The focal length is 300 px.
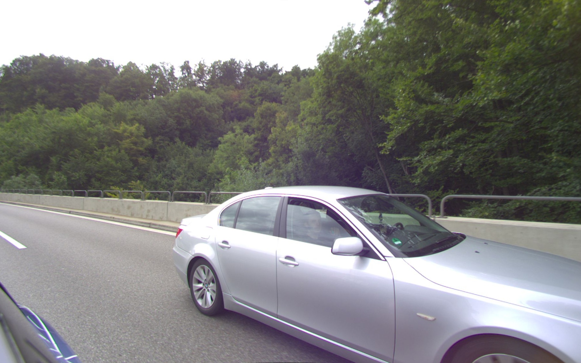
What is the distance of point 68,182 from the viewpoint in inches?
1910

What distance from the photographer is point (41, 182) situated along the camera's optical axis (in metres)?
49.3

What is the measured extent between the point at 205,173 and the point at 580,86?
52814 millimetres

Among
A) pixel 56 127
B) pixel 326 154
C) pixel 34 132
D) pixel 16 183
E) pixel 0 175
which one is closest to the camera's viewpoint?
pixel 326 154

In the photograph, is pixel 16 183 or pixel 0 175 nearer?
pixel 16 183

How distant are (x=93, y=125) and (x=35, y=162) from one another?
12143 mm

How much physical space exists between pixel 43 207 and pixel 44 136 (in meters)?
43.5

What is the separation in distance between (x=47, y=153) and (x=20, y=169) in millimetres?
5037

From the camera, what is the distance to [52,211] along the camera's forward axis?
18600 mm

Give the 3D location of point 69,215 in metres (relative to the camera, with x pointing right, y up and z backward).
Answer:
(-11.43, -1.79, -15.96)

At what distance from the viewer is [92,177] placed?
167 ft

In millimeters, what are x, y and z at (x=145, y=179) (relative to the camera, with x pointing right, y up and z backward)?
(-27075, 110, -58011)

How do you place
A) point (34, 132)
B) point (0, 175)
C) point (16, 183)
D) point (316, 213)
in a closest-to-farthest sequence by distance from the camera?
point (316, 213) → point (16, 183) → point (0, 175) → point (34, 132)

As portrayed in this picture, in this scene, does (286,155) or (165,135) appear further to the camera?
(165,135)

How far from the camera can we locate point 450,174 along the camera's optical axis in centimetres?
1725

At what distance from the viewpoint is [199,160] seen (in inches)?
2167

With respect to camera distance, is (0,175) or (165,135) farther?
(165,135)

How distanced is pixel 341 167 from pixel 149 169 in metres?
48.2

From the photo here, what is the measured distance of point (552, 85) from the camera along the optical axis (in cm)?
705

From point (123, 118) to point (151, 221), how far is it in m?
70.9

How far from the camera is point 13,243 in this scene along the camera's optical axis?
796 centimetres

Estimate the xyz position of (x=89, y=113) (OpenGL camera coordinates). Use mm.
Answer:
(-45337, 15019, -69565)

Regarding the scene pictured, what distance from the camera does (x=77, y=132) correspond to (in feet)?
188
